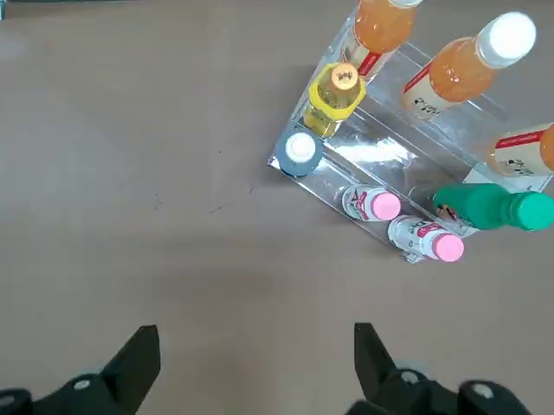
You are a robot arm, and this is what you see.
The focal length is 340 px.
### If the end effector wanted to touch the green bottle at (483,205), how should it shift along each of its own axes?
Right: 27.6 cm / up: 2.7 cm / forward: 28.6 cm.

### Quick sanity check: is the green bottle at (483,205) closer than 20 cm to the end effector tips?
Nope.

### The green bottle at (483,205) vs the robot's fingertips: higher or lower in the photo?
Higher.

